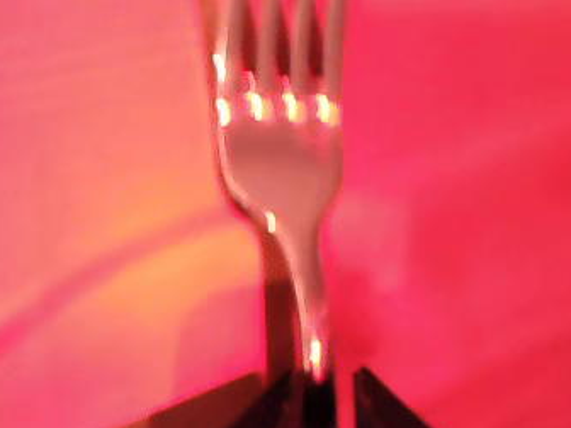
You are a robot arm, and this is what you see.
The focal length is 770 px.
Input: Tell me the depth offset from point (308, 274) to point (457, 4).
Output: ~30 mm
Input: Say the depth of point (539, 202).
Output: ~175 mm
Input: which one is more distant point (233, 233) or point (497, 9)
Output: point (497, 9)
Input: Distance from camera to point (99, 337): does it exceed 200 mm? Write 1 for yes and 0 for no.
Output: 0
Input: Estimate the distance between the camera and point (225, 77).
Output: ~148 mm
